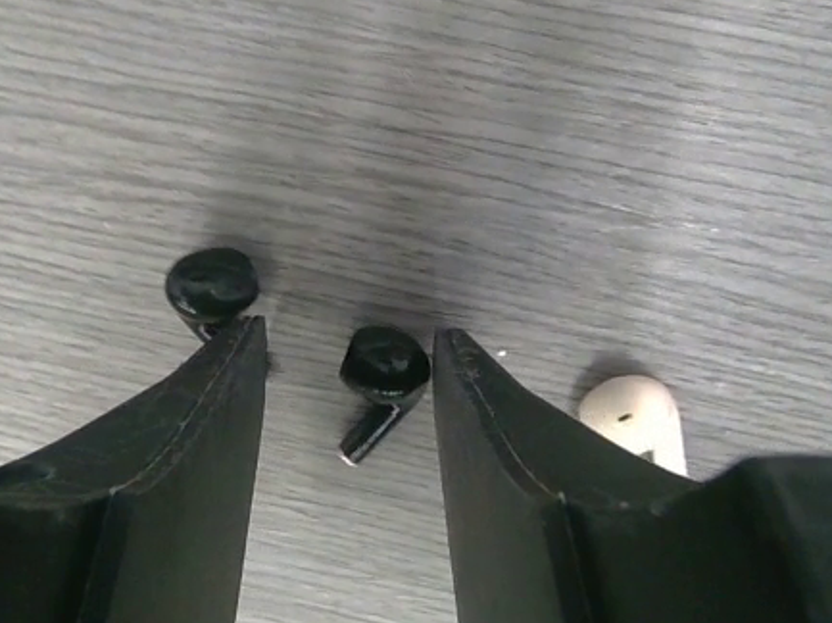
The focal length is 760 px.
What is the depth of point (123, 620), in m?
0.06
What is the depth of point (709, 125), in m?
0.14
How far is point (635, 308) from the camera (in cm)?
15.2
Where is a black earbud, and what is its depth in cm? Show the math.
Position in the image: (385, 370)
Edge pixels: (383, 438), (386, 328)
Apparent size = sqrt((386 - 383)^2 + (438 - 328)^2) = 110 px
Real size ≈ 2.3 cm
Depth = focal length * real size / apparent size = 760 * 2.3 / 110 = 15.9 cm
